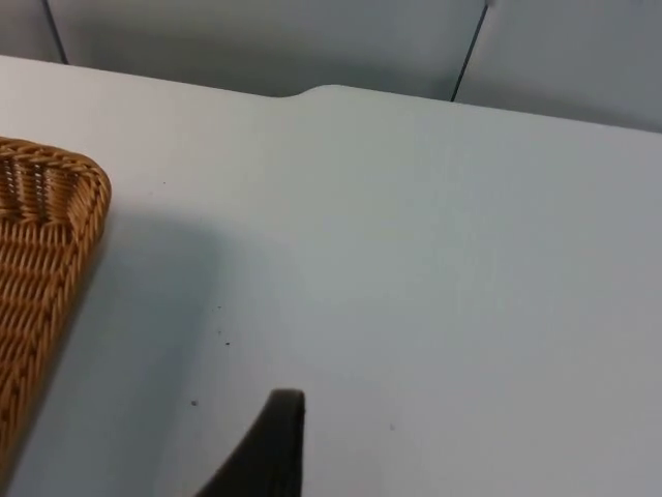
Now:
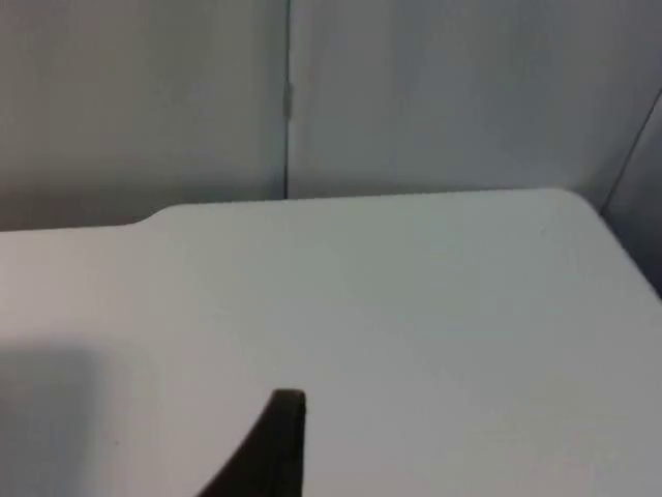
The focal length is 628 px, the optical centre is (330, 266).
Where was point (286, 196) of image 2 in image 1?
[453, 98]
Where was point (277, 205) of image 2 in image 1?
[441, 108]
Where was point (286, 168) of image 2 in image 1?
[465, 65]
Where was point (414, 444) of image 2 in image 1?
[545, 421]
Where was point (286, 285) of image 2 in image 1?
[437, 205]
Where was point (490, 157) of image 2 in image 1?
out of view
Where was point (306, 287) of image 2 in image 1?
[459, 213]
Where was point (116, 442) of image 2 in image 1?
[236, 336]
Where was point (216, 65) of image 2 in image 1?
out of view
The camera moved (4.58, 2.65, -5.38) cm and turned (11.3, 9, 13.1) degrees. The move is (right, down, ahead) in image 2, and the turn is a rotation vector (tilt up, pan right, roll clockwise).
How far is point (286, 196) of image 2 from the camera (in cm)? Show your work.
In image 1: (453, 98)
Lens distortion: small
With the camera's turn undone = (453, 98) rotated by (-11.3, -9, -13.1) degrees = (326, 215)
Disparity in x = 326 − 286 = 40 px
Pixels from centre = 326 − 330 = -4 px
Depth = (focal length × move right − pixels from centre × move ahead) ÷ disparity = (628 × 4.58 − (-4) × (-5.38)) ÷ 40 = (2876.24 − 21.52) ÷ 40 = 2854.72 ÷ 40 = 71.4 cm
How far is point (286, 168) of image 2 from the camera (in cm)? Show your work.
In image 1: (465, 65)
Lens distortion: small
With the camera's turn undone = (465, 65) rotated by (-11.3, -9, -13.1) degrees = (329, 184)
Disparity in x = 329 − 286 = 43 px
Pixels from centre = 329 − 330 = -1 px
Depth = (focal length × move right − pixels from centre × move ahead) ÷ disparity = (628 × 4.58 − (-1) × (-5.38)) ÷ 43 = (2876.24 − 5.38) ÷ 43 = 2870.86 ÷ 43 = 66.8 cm
